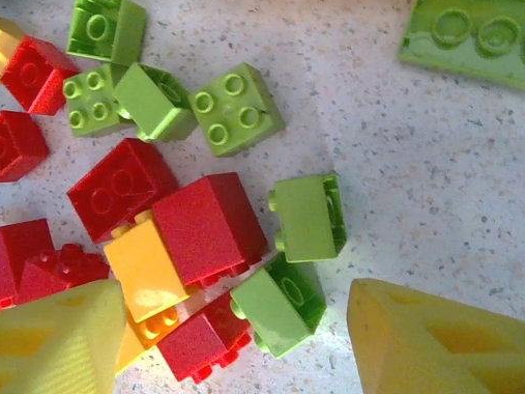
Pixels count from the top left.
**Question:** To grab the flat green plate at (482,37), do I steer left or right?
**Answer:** right

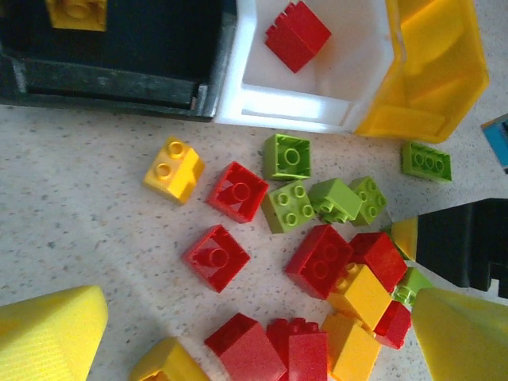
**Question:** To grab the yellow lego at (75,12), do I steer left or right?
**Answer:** left

